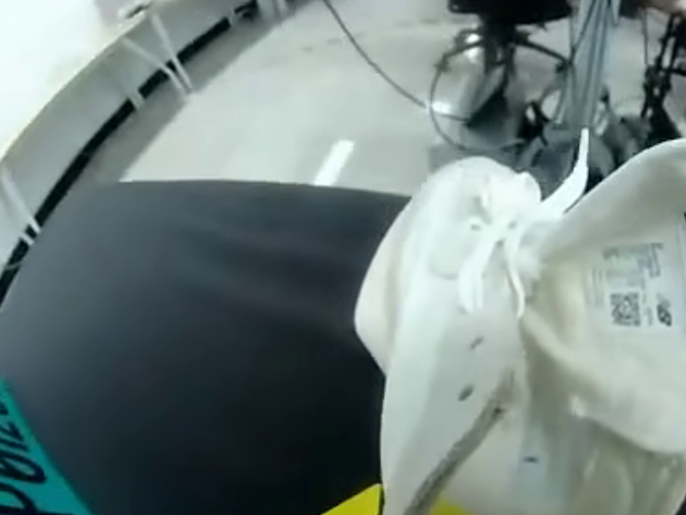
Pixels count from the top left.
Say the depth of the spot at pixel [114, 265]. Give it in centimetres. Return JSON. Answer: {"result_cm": 40.5}
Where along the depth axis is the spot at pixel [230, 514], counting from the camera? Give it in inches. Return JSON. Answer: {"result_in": 8.6}
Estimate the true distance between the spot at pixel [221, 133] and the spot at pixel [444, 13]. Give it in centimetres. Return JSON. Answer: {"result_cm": 178.8}
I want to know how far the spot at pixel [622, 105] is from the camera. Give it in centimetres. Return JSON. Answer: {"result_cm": 93.7}
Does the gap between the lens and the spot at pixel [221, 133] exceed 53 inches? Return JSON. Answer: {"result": true}
